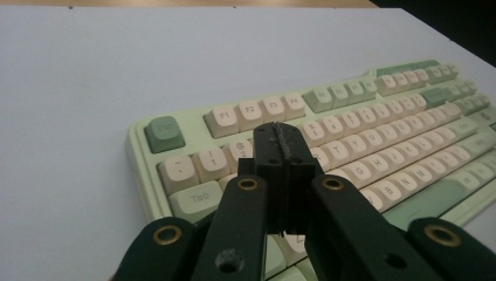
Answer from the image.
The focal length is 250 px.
Find out if the spot at (368, 153) is farther than 100mm from the camera
[A] No
[B] Yes
Answer: [B] Yes
From the camera, how far is the Tab key at (195, 198)?
[A] 128mm
[B] 20mm
[C] 37mm
[D] 69mm
Answer: [A] 128mm
Say how far the Tab key at (195, 198) is from the spot at (354, 212).
[A] 86mm
[B] 41mm
[C] 19mm
Answer: [A] 86mm
